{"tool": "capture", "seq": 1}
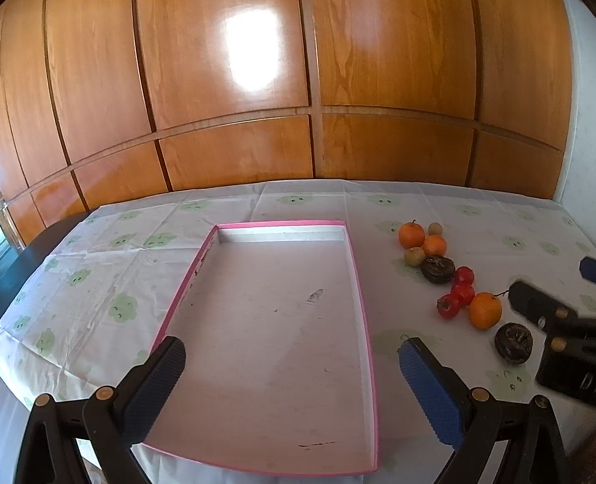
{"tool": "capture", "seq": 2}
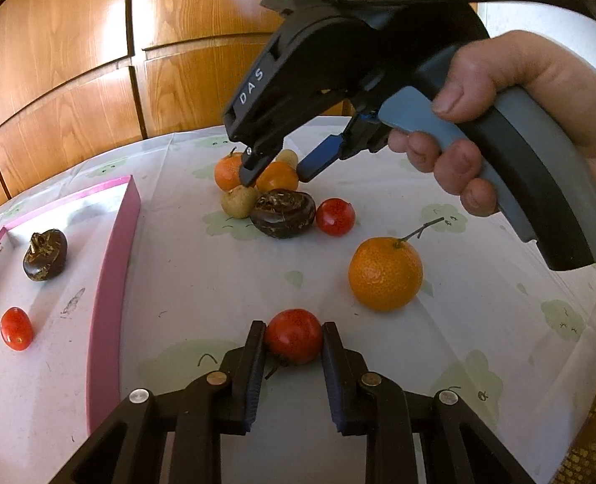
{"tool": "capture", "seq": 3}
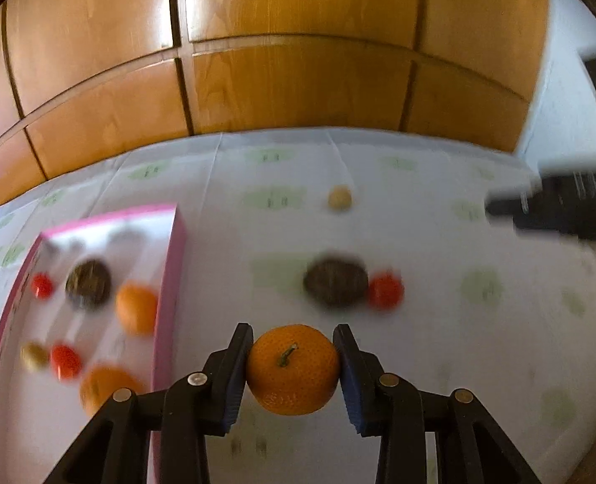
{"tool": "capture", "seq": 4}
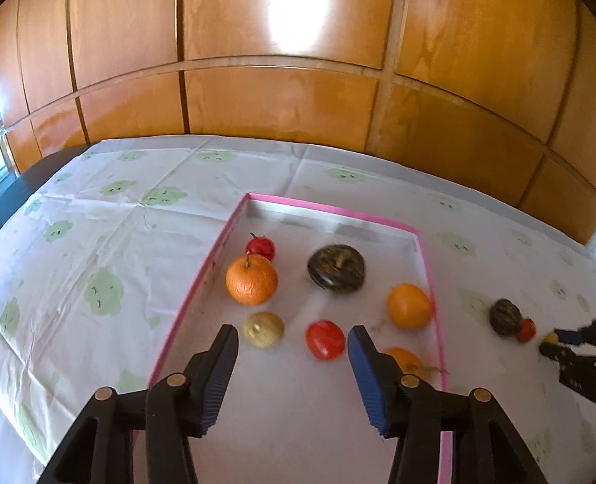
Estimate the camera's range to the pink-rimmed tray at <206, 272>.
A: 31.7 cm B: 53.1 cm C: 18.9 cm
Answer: C: 18.9 cm
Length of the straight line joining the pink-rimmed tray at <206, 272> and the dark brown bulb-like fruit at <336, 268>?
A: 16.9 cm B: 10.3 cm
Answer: B: 10.3 cm
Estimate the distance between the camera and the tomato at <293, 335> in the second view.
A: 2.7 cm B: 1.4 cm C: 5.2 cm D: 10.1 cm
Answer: D: 10.1 cm
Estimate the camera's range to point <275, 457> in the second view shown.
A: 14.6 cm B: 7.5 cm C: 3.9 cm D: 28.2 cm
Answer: B: 7.5 cm
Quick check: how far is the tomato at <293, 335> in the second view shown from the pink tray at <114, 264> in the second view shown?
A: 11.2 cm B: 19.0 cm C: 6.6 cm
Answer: A: 11.2 cm
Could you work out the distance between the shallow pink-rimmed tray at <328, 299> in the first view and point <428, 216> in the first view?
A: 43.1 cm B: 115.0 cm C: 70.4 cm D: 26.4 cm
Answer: D: 26.4 cm
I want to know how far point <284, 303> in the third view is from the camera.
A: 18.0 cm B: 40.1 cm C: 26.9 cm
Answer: A: 18.0 cm
